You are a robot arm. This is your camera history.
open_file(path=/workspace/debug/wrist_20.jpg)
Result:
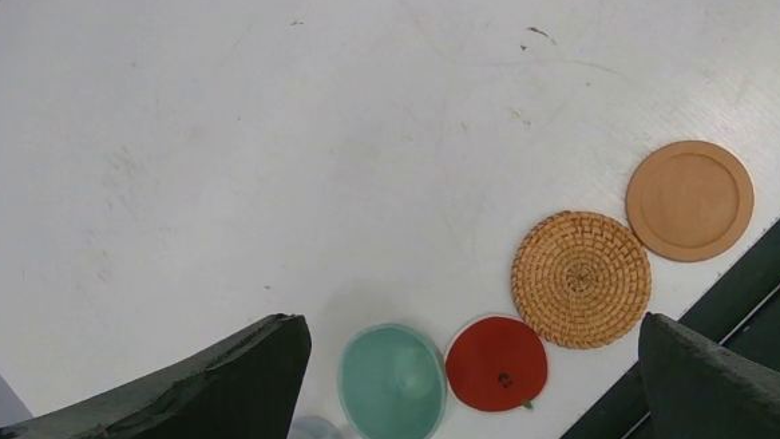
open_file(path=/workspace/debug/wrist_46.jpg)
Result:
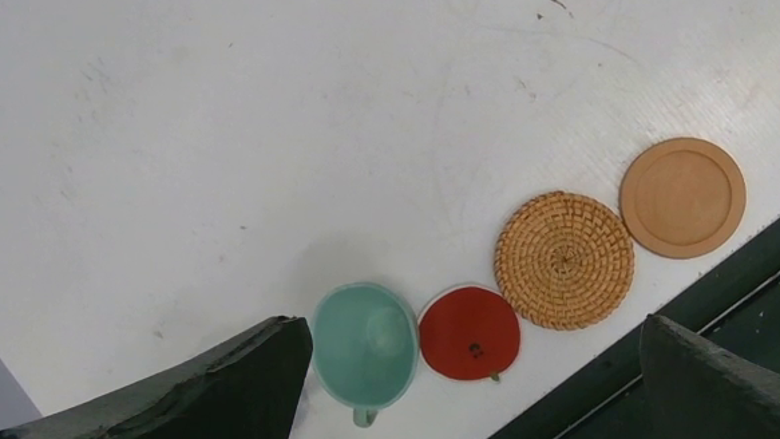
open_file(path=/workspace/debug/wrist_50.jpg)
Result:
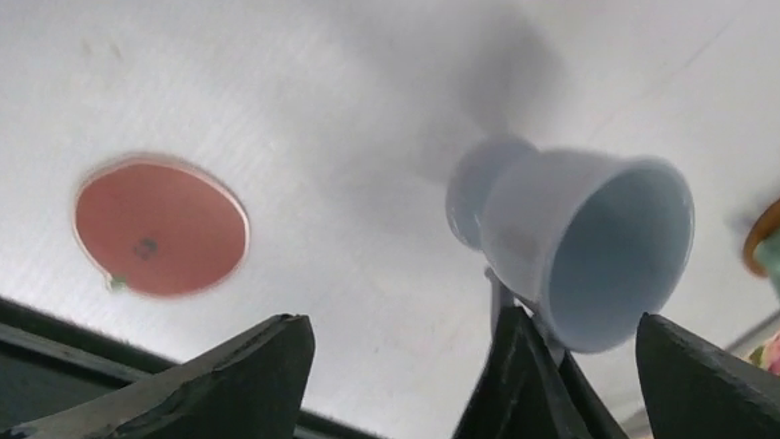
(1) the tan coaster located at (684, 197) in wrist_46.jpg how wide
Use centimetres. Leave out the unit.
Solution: 9.0
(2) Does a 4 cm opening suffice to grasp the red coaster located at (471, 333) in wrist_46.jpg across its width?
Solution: Nope.
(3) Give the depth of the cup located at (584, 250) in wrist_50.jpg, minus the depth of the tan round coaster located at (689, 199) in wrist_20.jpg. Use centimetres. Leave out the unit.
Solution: -15.3
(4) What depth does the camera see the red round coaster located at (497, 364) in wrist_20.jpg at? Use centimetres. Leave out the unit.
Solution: 47.6
